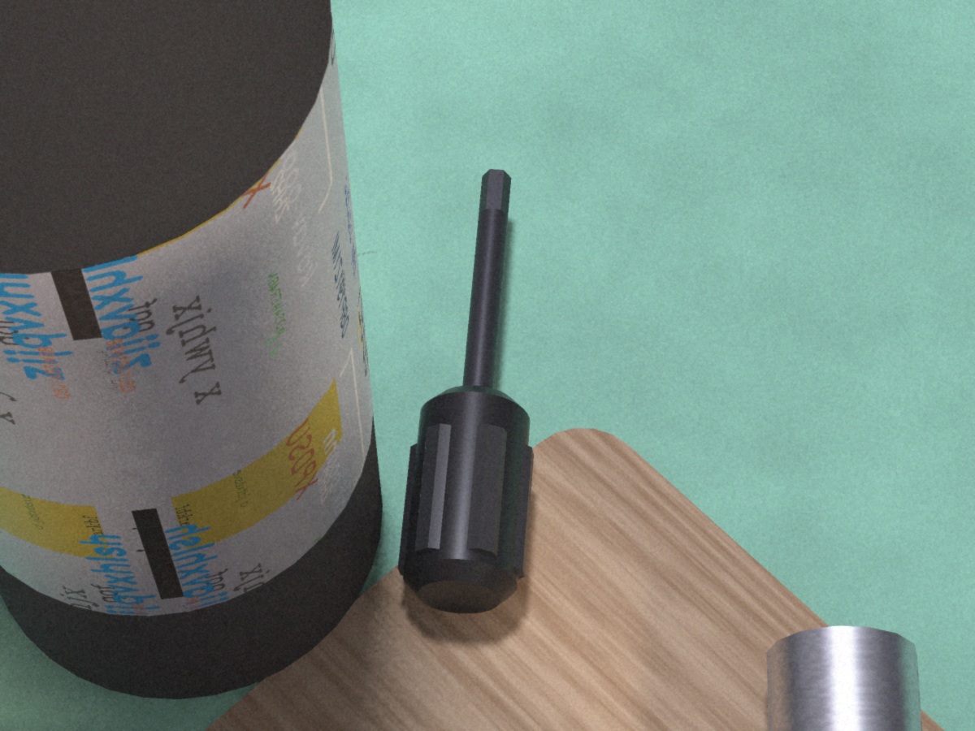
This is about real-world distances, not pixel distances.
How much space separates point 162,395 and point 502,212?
14.7 cm

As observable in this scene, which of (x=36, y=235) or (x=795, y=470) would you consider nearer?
(x=36, y=235)

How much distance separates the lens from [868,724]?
1.229 feet

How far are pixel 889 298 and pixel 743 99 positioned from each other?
0.057 meters

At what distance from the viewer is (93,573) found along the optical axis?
35.6 cm

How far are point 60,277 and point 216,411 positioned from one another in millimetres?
48

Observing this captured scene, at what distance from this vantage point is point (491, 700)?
40.5 cm

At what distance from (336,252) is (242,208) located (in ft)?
0.133

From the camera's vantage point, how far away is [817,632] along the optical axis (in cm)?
38.4

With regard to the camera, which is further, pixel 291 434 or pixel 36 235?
pixel 291 434

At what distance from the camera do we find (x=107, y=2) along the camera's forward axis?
0.787ft

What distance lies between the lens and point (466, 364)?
16.72 inches

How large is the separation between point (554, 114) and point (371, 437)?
0.363 feet

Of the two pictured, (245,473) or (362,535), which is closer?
(245,473)

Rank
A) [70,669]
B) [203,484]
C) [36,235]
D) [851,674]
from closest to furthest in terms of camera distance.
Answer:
[36,235] < [203,484] < [851,674] < [70,669]

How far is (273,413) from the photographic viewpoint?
0.329 metres

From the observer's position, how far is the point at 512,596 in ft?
1.362

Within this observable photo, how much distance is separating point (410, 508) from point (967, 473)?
0.110 meters

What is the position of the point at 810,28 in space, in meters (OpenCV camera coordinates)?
(0.071, -0.074, 0.482)

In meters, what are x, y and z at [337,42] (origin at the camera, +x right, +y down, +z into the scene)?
(-0.033, -0.071, 0.481)

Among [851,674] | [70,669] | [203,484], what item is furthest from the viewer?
[70,669]

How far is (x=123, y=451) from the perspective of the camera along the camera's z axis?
1.043ft

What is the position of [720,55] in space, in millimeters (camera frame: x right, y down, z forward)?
(51, -68, 478)
